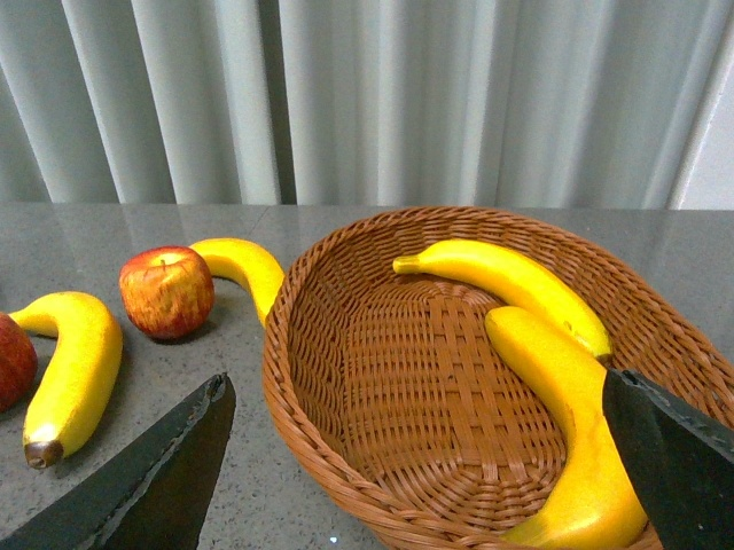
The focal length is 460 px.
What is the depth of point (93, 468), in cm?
26.6
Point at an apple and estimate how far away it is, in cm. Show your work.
Position in the image: (166, 283)
Edge pixels: (156, 247), (179, 337)
Apparent span = √((179 − 156)² + (337 − 247)²) = 93 px
Real span ≈ 7.6 cm
Depth = focal length × real span / apparent span = 460 × 7.6 / 93 = 37.6 cm
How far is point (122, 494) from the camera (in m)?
0.06
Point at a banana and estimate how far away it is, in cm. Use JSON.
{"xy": [67, 406], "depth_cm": 26.9}
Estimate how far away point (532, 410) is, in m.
0.29
